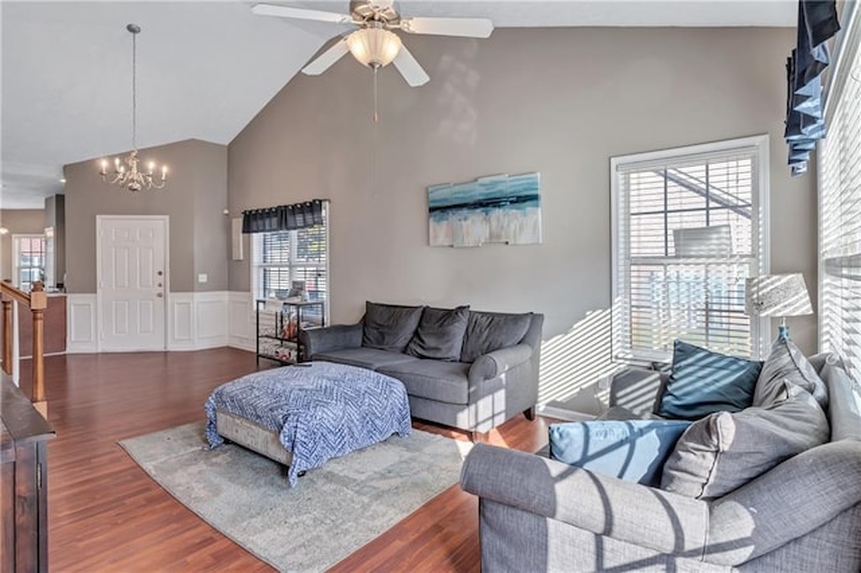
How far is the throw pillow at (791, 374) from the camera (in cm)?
196.0
